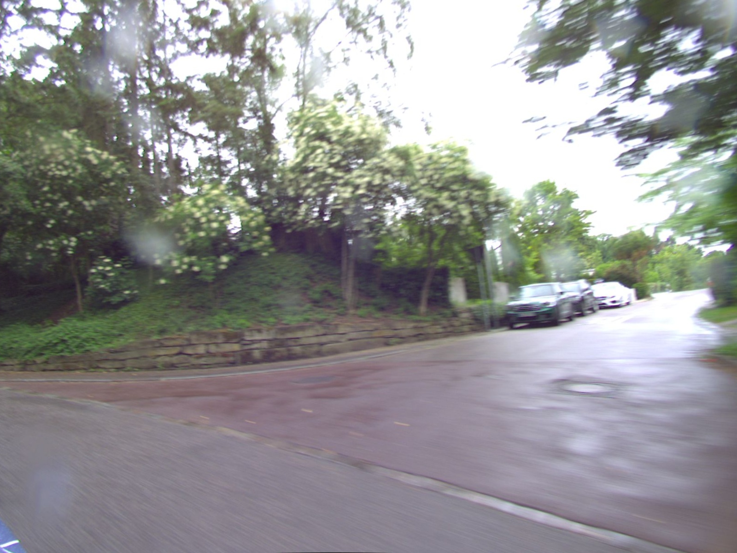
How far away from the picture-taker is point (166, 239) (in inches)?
523

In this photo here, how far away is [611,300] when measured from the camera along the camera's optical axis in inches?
991

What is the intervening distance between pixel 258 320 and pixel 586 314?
15.4 m

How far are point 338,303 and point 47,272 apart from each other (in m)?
12.5

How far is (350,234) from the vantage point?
13892mm

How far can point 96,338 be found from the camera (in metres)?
11.2

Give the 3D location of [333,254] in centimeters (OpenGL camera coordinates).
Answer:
(-123, 72, -1574)

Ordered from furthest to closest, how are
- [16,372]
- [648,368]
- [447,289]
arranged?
[447,289] → [16,372] → [648,368]

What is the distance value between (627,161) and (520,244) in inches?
678

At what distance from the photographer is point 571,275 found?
1703 inches

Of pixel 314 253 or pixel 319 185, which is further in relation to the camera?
pixel 314 253

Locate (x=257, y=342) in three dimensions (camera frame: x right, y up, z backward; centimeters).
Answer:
(-272, -158, -1108)

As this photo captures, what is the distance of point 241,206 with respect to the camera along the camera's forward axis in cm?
1145

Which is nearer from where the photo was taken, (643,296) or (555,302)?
(555,302)

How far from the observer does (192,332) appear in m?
11.0

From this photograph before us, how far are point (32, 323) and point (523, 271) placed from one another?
70.3 ft

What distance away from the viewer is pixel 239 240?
14.8 m

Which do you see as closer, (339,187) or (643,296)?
(339,187)

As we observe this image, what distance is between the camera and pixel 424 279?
53.9 feet

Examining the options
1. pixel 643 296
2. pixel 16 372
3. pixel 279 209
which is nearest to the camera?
pixel 16 372

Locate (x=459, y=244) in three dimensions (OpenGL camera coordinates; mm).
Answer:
(2900, 985, -15065)

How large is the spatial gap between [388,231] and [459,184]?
3.59 m

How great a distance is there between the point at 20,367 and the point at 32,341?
2.12 feet
